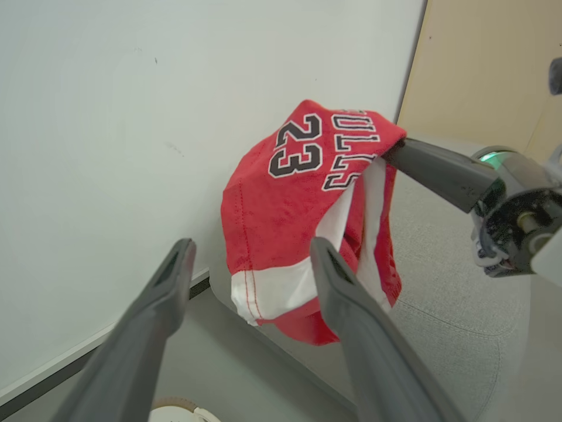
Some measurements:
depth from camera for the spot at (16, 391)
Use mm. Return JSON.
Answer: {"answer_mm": 455}
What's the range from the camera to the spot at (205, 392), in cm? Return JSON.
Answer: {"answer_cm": 58.1}
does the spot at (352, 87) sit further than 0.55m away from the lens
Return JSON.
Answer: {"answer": true}
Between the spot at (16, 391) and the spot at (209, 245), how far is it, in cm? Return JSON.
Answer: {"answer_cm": 50.4}
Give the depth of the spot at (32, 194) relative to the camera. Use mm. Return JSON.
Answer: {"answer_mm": 404}
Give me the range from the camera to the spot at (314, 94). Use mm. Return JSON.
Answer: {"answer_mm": 932}
